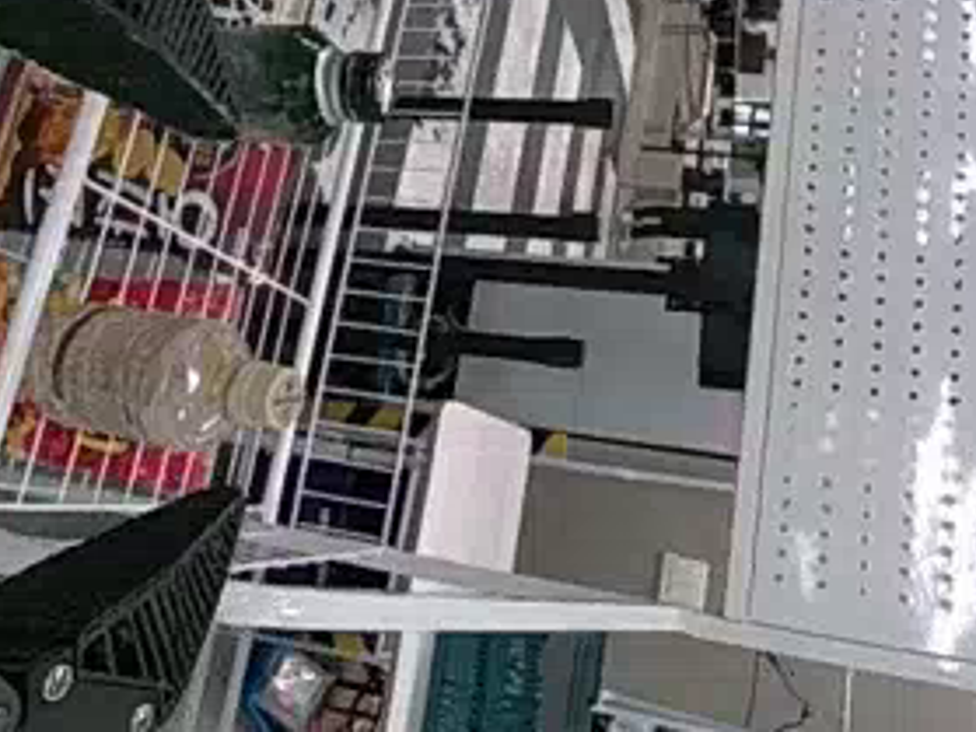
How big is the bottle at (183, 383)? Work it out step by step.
Real span ≈ 12.9 cm
Opposite edges: (34, 360), (300, 401)
Apparent span = sqrt((300 - 34)^2 + (401 - 360)^2) = 269 px
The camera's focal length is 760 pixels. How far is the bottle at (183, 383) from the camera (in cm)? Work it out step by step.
Distance from the camera = focal length * real span / apparent span = 760 * 12.9 / 269 = 36.4 cm
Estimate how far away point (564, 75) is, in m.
4.815
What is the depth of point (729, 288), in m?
1.475
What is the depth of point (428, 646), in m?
1.268
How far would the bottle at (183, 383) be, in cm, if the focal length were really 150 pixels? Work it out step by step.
Distance from the camera = focal length * real span / apparent span = 150 * 12.9 / 269 = 7.2 cm
